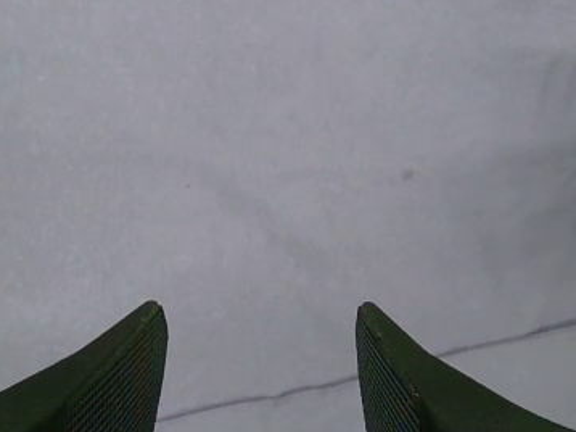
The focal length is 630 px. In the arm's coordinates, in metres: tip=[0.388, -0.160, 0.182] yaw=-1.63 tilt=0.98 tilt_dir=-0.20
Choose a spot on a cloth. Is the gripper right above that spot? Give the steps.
Cloth: at (259, 147)
Going straight down, the gripper lands at: (205, 305)
Offset right in the picture: about 0.026 m
Offset up in the picture: about 0.079 m
Picture right, in the arm's axes = (cos(yaw), sin(yaw)) = (cos(-1.63), sin(-1.63)) = (-0.059, -0.998)
Picture up, in the arm's axes = (-sin(yaw), cos(yaw)) = (0.998, -0.059)
Move = offset right * picture right + offset up * picture up = 0.026 * (-0.059, -0.998) + 0.079 * (0.998, -0.059) = (0.077, -0.031) m
Goal = tip + move = (0.388, -0.160) + (0.077, -0.031) = (0.465, -0.191) m
Distance to move = sqrt(0.077^2 + (-0.031)^2) = 0.083 m
Lined up (within 0.02 m)? 0.083 >= 0.02, so no
